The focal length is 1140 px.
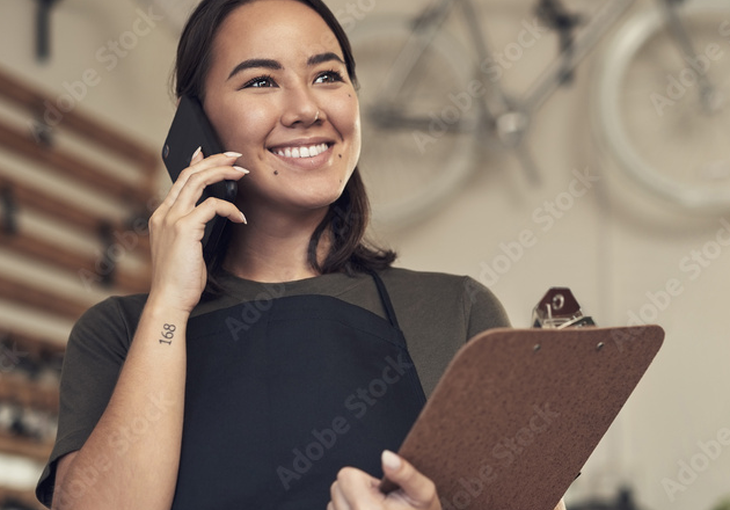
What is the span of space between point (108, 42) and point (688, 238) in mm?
2534

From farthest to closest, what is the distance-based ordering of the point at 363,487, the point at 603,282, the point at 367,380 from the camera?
the point at 603,282 > the point at 367,380 > the point at 363,487

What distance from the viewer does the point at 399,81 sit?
4.88 m

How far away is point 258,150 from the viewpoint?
131cm

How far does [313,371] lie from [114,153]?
372cm

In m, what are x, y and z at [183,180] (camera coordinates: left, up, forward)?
(0.20, 0.08, 1.27)

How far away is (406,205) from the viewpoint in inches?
190

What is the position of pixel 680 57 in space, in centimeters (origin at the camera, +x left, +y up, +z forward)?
(-130, 82, 471)

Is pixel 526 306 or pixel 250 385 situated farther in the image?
pixel 526 306

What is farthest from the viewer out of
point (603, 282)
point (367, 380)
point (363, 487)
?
point (603, 282)

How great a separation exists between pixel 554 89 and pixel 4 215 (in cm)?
228

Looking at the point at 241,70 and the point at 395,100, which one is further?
the point at 395,100

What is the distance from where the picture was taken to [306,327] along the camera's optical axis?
1206mm

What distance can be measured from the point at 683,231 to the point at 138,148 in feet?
7.50

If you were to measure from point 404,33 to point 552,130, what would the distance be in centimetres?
76

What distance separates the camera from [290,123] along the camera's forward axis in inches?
50.8

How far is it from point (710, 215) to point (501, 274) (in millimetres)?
899

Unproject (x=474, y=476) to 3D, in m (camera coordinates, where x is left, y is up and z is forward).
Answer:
(-0.09, -0.19, 0.96)

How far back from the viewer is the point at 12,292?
13.0 feet

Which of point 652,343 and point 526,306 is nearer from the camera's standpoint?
point 652,343

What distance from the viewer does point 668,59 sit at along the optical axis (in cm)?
473

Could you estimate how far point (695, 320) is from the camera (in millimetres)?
4530

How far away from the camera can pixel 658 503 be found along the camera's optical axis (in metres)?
4.44
